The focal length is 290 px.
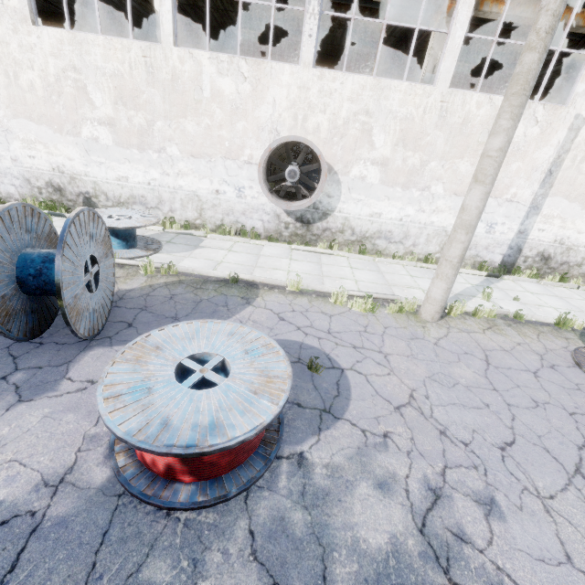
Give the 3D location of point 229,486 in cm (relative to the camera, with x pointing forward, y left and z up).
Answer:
(308, 66, -205)

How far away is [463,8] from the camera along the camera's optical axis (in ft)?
25.9

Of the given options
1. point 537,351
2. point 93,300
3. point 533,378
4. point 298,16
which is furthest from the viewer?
point 298,16

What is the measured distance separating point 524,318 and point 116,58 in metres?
13.7

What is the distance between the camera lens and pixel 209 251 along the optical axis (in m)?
9.18

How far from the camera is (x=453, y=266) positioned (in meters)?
6.36

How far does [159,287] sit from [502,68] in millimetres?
27622

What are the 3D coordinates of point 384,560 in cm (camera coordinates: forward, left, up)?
(274, -86, -251)

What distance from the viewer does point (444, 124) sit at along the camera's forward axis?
9.12 metres

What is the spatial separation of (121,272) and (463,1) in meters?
11.5

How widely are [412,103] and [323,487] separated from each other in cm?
1029

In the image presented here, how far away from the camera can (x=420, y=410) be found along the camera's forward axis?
4449 millimetres

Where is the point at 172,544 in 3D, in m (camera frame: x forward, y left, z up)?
(2.64, 1.09, -2.27)

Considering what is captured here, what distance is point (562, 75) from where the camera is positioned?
2041cm

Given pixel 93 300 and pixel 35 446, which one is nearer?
pixel 35 446

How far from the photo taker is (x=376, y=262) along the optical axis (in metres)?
10.3

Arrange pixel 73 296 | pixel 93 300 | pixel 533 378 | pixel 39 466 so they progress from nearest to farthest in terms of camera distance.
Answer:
pixel 39 466 < pixel 73 296 < pixel 93 300 < pixel 533 378

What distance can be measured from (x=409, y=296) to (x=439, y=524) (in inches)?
230

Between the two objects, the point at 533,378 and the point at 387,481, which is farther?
the point at 533,378

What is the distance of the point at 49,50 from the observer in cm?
872

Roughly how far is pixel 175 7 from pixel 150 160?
13.8 ft

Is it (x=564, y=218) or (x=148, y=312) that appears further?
(x=564, y=218)

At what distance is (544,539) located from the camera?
308cm
